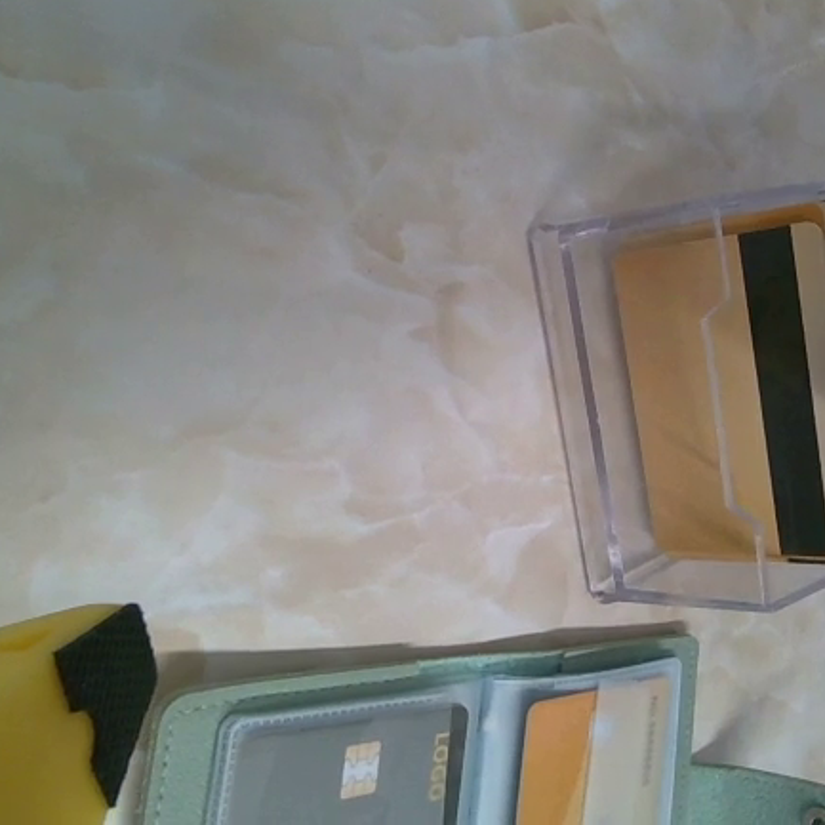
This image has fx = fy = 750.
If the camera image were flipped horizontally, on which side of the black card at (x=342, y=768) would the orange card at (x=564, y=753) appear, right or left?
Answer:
left
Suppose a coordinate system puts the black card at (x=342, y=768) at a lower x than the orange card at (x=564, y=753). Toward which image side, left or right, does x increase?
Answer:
right
